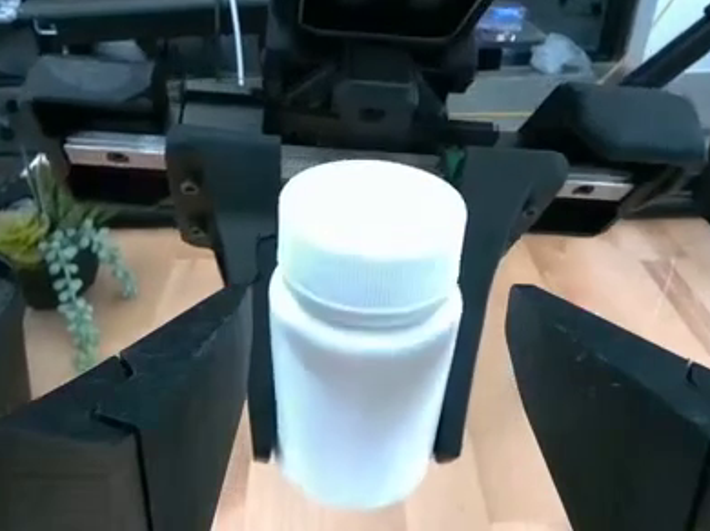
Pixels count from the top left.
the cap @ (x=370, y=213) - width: 3 cm
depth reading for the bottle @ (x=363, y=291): 10 cm
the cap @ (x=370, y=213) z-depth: 11 cm
